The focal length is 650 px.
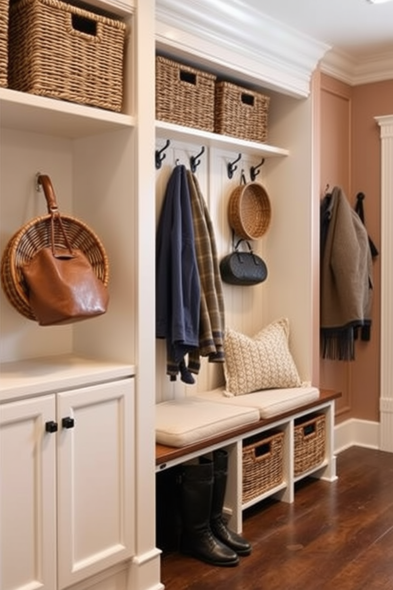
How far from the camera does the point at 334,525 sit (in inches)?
120

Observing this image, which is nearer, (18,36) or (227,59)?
(18,36)

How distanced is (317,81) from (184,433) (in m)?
2.20

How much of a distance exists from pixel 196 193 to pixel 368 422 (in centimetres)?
215

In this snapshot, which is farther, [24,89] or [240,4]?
[240,4]

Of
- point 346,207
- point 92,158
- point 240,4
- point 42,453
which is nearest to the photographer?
point 42,453

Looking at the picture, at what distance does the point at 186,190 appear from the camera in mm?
3041

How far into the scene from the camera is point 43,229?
2.35 m

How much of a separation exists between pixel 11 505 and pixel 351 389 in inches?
115

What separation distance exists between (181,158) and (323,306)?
4.37 ft

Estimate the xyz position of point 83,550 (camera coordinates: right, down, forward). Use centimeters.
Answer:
(-38, 87, 222)

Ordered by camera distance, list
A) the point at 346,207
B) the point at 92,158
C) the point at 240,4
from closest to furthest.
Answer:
the point at 92,158, the point at 240,4, the point at 346,207

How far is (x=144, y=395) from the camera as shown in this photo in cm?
240

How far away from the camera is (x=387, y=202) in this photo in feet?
13.7

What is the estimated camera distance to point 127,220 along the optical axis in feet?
7.87

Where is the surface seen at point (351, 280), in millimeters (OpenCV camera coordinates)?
(913, -83, 3846)

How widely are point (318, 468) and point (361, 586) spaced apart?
3.73ft

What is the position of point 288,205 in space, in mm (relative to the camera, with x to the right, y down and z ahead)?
(526, -512, 3754)

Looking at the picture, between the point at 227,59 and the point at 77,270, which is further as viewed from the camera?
the point at 227,59

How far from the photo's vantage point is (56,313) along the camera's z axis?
2.12 m

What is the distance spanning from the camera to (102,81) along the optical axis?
226 cm

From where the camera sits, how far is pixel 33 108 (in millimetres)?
2094

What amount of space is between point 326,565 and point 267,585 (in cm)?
30
